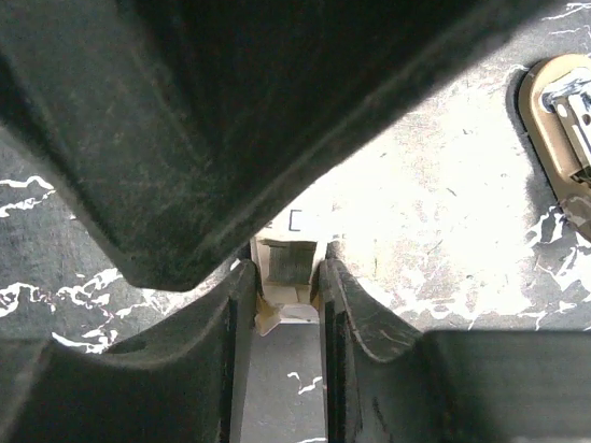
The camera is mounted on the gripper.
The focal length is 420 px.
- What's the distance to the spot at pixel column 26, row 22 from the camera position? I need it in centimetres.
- Roughly 4.5 cm from the viewpoint.
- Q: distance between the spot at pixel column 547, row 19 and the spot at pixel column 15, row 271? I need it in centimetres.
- About 20.3 cm apart.
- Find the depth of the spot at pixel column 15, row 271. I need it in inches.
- 5.9 in, roughly.
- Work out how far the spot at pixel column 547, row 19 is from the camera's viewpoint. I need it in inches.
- Maybe 5.5 in.
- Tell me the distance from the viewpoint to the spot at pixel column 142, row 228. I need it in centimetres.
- I'd estimate 6.4 cm.
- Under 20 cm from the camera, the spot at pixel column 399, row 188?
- Yes.
